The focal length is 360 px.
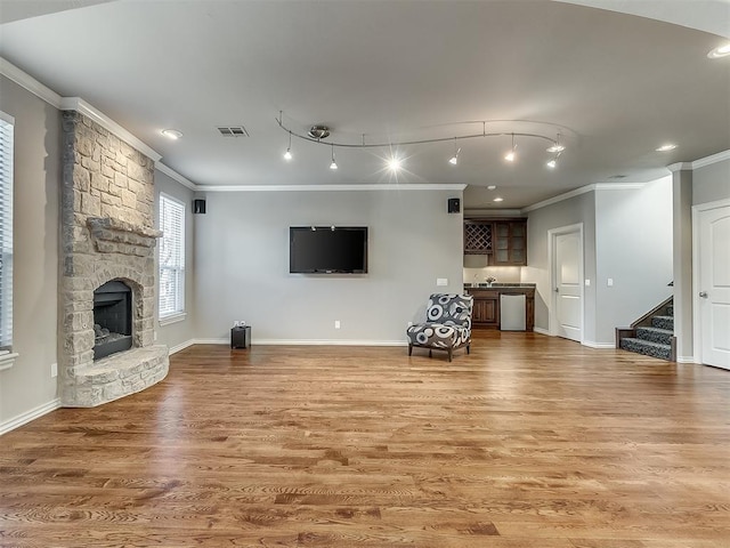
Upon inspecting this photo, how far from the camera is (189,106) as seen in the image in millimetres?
3188

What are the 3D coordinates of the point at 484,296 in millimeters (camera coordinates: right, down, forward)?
(2600, 485, 7754)

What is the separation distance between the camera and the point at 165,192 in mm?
5082

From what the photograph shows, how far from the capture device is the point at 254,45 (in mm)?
2314

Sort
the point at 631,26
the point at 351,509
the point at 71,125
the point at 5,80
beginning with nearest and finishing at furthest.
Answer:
the point at 351,509
the point at 631,26
the point at 5,80
the point at 71,125

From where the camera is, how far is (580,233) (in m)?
6.35

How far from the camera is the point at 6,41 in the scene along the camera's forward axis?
2322 millimetres

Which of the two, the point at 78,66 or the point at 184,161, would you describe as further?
the point at 184,161

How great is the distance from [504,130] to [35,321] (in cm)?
456

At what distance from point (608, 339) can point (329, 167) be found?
531 centimetres

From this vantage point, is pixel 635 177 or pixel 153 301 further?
pixel 635 177

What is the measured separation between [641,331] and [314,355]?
5186 millimetres

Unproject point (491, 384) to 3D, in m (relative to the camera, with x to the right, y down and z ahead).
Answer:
(1.36, 1.19, 3.85)

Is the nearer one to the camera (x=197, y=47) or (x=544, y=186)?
(x=197, y=47)

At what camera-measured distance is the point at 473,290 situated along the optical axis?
7.73 metres

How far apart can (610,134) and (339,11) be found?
3.27m

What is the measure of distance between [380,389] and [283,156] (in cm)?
302

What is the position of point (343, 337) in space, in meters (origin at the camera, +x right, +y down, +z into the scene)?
(-0.35, 1.06, 5.95)

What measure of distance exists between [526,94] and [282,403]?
339cm

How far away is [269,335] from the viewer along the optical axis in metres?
5.98

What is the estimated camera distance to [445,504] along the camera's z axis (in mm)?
1816

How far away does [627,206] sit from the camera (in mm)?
5875

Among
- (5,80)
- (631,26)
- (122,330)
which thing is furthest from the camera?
(122,330)
